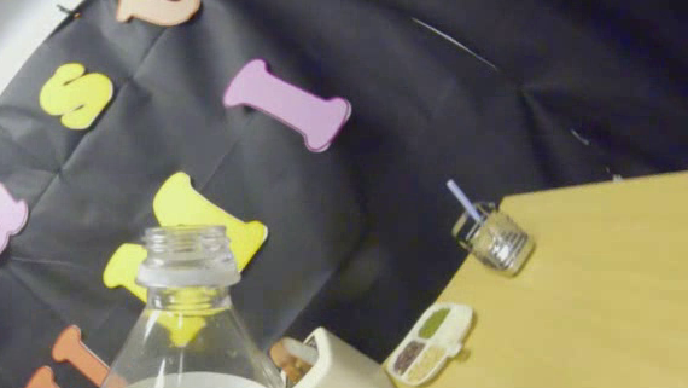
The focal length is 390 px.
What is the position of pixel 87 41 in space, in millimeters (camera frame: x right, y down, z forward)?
(-644, -544, 850)

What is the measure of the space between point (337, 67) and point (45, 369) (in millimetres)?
1168

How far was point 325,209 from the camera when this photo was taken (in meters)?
0.828

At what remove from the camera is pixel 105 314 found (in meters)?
0.751

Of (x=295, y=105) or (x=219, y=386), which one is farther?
(x=295, y=105)

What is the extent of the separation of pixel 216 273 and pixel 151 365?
36 mm

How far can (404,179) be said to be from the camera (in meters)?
0.866

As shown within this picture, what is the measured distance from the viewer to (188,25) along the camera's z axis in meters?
0.911

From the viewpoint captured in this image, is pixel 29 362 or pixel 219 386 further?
pixel 29 362

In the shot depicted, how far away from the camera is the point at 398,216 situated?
2.781 ft

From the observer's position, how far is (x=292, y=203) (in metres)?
0.833

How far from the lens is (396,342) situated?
789 millimetres

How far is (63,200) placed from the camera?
2.615ft

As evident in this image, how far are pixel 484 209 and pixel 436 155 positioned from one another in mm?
279

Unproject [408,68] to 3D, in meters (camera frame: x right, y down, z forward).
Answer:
(0.185, -0.356, 0.915)

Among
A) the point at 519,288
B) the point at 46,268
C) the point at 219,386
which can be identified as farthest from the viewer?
the point at 46,268

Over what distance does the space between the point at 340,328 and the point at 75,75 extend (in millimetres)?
1001

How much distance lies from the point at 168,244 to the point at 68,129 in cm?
99.4

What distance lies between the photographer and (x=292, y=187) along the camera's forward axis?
2.749 ft

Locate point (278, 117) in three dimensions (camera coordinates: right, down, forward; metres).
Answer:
(-0.139, -0.201, 0.875)

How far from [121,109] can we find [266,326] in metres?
0.706

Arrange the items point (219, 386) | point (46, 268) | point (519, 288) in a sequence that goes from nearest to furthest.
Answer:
1. point (219, 386)
2. point (519, 288)
3. point (46, 268)

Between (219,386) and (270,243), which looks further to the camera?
(270,243)
